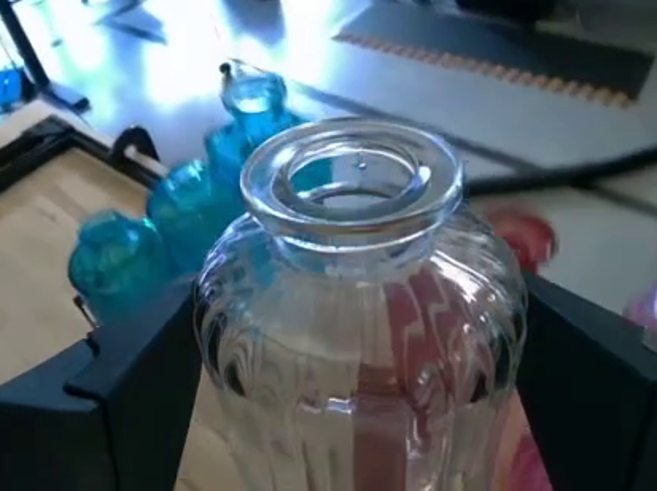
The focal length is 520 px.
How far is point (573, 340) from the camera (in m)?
0.077
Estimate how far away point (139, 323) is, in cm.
7.8
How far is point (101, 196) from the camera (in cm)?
71.8
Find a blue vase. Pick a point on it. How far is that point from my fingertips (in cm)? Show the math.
Where the fingertips would meet: at (351, 292), depth ≈ 10.9 cm
Blue vase: at (120, 262), depth ≈ 30.9 cm
Ahead = object depth − fingertip depth = 30.9 − 10.9 = 20.0 cm
Right of the fingertips ≈ -12.0 cm
Down from the fingertips ≈ 1.7 cm
Distance = √(ahead² + right² + down²) = √(20.0² + (-12.0)² + 1.7²) = 23.4 cm
